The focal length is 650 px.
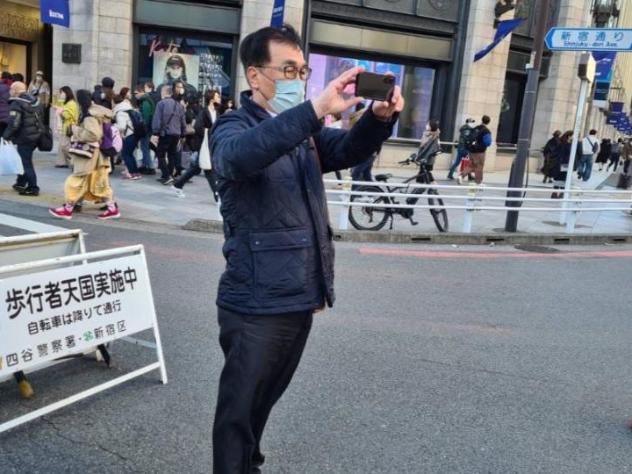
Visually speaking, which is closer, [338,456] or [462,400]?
[338,456]

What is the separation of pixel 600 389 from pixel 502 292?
8.81ft

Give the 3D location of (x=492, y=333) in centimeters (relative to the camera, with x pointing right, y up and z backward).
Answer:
(160, -87, -592)

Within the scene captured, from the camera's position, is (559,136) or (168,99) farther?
(559,136)

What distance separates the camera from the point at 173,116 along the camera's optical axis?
517 inches

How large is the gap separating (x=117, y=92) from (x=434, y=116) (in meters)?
10.1

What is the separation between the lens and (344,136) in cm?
270

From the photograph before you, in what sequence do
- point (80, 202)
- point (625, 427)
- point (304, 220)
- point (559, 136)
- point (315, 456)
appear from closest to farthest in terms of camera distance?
1. point (304, 220)
2. point (315, 456)
3. point (625, 427)
4. point (80, 202)
5. point (559, 136)

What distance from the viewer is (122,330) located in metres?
4.19

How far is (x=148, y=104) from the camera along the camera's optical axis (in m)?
14.6

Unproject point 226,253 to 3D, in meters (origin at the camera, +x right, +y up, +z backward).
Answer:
(-0.35, -0.06, -2.54)

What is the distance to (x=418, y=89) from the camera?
2118 centimetres

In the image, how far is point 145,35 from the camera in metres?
17.9

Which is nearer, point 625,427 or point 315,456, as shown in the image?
point 315,456

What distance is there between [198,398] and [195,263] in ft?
12.1

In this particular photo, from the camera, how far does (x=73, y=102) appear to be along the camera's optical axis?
11080 millimetres

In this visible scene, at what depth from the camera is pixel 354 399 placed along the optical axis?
4.29m

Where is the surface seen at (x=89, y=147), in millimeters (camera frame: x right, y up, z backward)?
(-3242, 1290, -9281)

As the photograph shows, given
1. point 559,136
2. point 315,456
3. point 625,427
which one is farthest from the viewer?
point 559,136

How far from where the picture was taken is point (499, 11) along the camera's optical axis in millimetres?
20228

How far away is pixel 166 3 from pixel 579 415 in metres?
16.2

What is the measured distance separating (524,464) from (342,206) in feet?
22.8

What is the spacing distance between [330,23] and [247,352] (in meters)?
17.9
